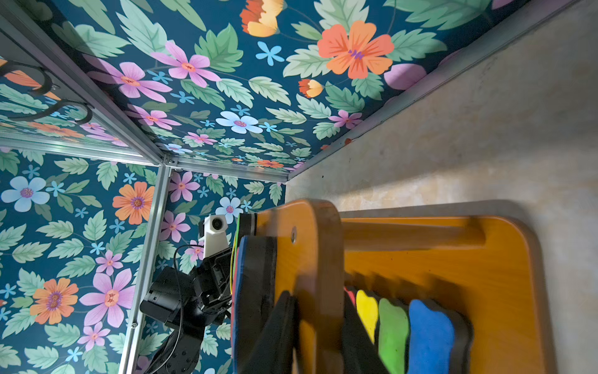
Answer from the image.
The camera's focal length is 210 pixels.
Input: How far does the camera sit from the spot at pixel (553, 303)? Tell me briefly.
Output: Somewhere near 12 centimeters.
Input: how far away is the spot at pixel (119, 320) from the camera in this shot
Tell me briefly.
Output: Looks like 61 centimeters.
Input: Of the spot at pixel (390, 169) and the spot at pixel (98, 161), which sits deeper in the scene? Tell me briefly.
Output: I'd go with the spot at pixel (98, 161).
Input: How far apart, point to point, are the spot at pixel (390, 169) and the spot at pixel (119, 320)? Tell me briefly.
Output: Approximately 84 centimeters.
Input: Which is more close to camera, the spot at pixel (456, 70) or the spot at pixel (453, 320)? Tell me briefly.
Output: The spot at pixel (453, 320), it seems.
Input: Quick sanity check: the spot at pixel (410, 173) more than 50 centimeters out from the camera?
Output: no
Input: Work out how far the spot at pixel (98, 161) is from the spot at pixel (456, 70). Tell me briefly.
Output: That's roughly 90 centimeters.
